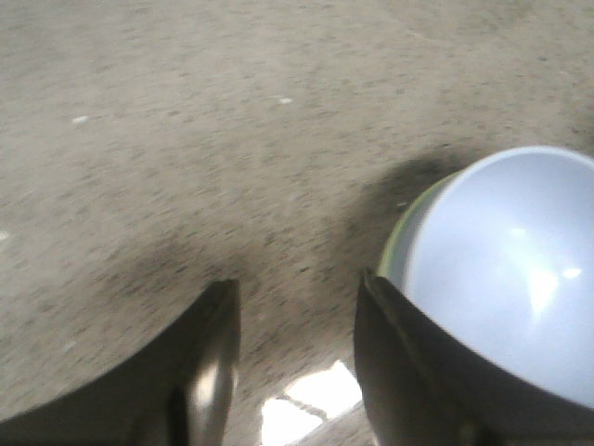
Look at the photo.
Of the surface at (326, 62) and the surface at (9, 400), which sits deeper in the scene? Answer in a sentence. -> The surface at (326, 62) sits farther back.
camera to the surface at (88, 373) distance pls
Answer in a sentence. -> Its depth is about 21.9cm.
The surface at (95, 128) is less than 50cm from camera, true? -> Yes.
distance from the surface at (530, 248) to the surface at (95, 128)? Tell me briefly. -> Roughly 23.9cm.
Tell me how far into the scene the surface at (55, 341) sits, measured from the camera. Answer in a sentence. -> I'd estimate 22.0cm.
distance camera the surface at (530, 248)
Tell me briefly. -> Approximately 24.1cm.
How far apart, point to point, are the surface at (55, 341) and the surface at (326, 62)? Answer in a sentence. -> My estimate is 20.7cm.
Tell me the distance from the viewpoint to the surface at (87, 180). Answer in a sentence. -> It's roughly 23.8cm from the lens.
